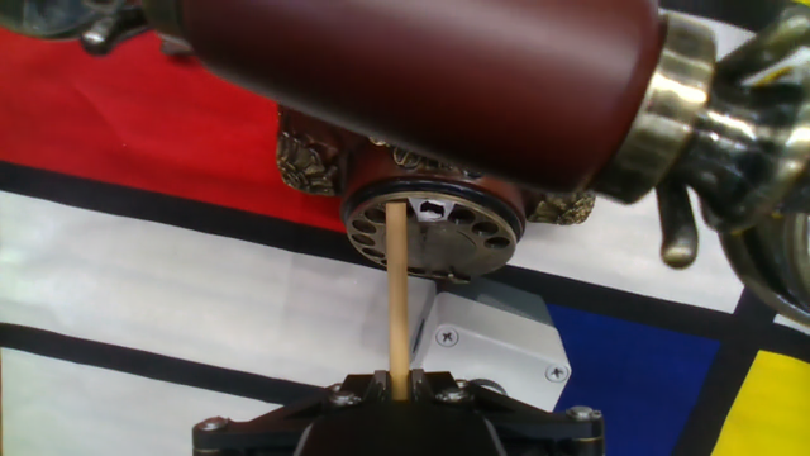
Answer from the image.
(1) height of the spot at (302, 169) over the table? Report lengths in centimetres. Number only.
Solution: 4.4
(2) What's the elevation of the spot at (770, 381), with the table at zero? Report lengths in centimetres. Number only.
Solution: 0.0
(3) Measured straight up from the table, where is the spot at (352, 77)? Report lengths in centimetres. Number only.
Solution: 26.5
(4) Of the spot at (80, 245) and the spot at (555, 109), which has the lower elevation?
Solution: spot at (80, 245)
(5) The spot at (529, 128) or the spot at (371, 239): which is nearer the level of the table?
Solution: spot at (371, 239)
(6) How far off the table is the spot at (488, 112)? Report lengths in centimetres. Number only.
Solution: 26.6
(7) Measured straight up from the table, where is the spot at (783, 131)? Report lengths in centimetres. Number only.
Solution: 26.7
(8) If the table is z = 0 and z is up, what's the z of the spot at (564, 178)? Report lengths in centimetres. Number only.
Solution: 26.3
